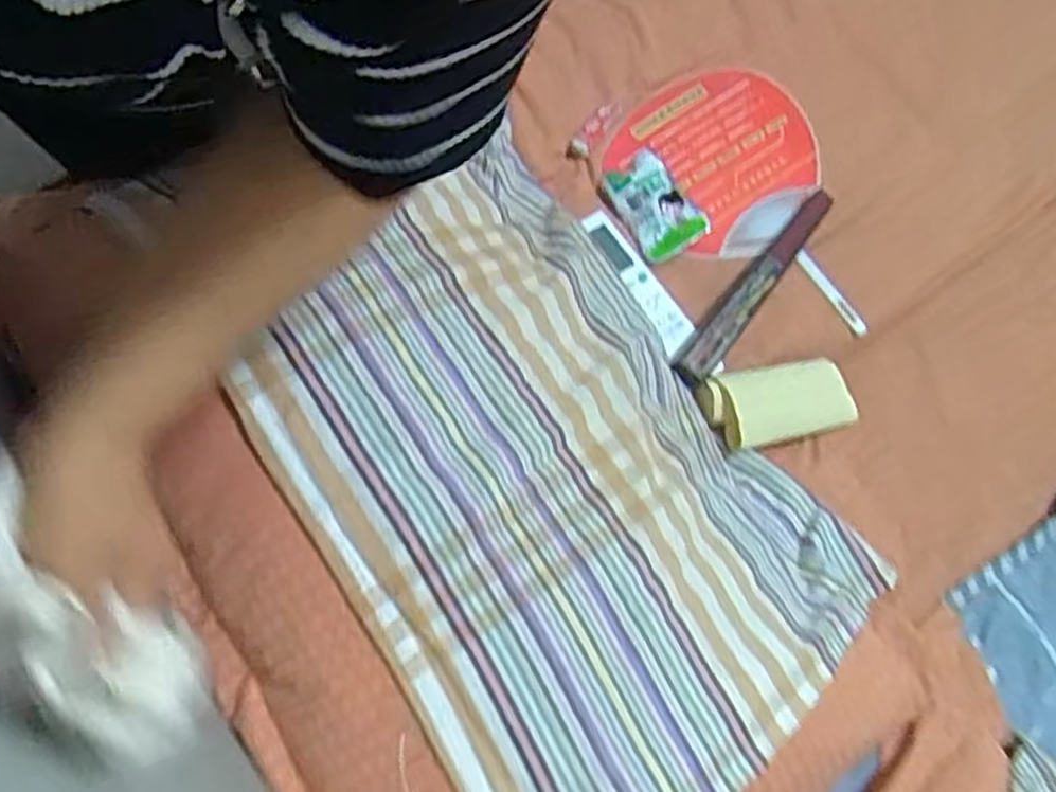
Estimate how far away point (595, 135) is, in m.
0.848
